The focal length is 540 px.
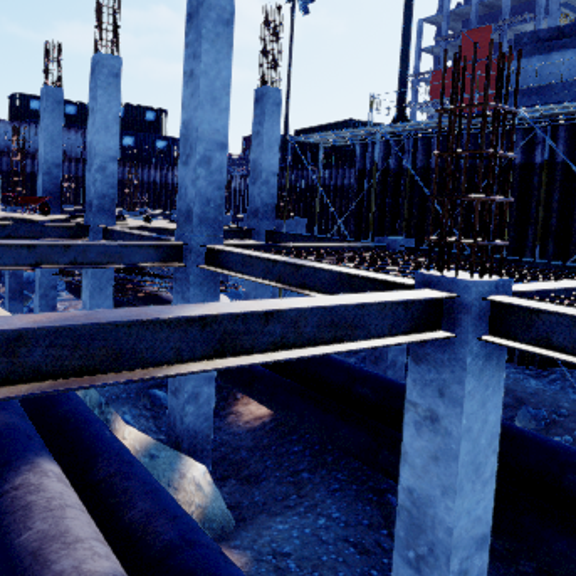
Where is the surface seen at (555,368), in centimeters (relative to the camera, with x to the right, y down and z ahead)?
(630, 185, 1420)

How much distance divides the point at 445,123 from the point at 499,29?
6138 cm

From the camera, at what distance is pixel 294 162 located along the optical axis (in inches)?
1423

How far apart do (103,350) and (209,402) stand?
6.52m

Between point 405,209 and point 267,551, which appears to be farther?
point 405,209

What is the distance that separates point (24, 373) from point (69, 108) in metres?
44.3

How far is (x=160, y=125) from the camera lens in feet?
144

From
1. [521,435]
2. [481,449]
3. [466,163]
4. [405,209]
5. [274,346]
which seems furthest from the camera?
[405,209]

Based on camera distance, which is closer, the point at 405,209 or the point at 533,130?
the point at 533,130

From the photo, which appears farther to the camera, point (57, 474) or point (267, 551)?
point (267, 551)

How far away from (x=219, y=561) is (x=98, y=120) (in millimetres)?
10613

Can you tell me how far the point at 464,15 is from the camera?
7128 cm

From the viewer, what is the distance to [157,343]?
3349 millimetres

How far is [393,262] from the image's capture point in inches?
360

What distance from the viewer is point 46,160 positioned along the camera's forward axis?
52.7ft

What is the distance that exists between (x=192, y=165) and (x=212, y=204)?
72cm

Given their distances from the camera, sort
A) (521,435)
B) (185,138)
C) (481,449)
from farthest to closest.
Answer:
1. (185,138)
2. (521,435)
3. (481,449)

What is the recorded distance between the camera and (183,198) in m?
8.86

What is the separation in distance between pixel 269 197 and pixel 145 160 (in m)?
28.5

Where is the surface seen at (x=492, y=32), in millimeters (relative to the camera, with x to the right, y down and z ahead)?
(24239, -30978, 65992)

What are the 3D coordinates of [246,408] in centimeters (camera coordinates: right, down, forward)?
(-113, 295, 1368)

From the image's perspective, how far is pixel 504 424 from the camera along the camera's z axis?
25.4 ft

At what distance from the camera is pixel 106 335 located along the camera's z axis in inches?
123
